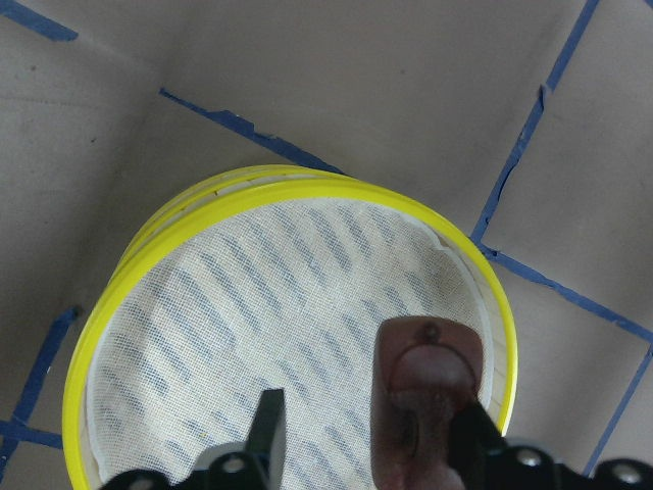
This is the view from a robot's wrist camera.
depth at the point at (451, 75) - 33.6 centimetres
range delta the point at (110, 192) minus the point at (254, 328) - 4.8 centimetres
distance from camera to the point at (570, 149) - 37.6 centimetres
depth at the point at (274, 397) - 15.1 centimetres
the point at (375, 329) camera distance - 26.2 centimetres
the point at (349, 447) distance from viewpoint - 27.3 centimetres
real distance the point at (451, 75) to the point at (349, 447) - 25.7 centimetres
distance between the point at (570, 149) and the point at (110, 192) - 34.0 centimetres
